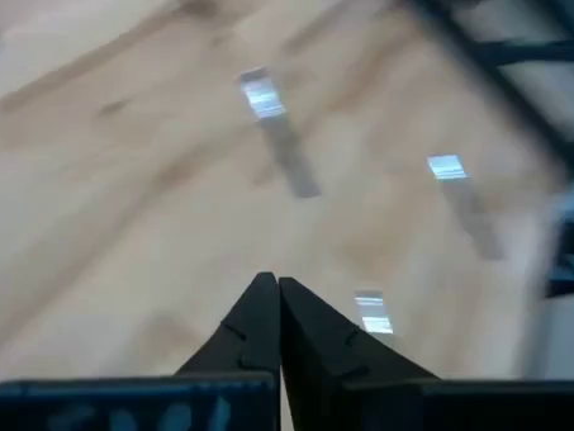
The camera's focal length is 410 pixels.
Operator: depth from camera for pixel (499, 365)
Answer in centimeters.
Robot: roughly 42.1 cm
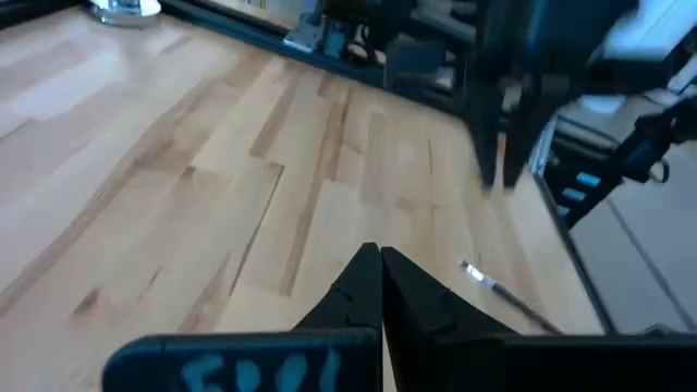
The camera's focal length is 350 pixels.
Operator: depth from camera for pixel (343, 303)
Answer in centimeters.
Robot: roughly 6.8 cm
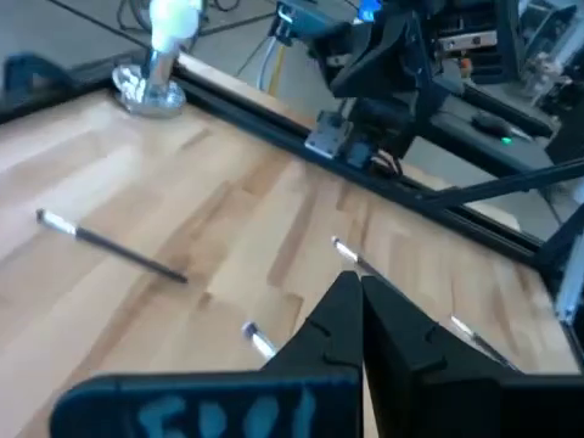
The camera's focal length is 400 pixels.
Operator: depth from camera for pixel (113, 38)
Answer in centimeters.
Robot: roughly 287.9 cm
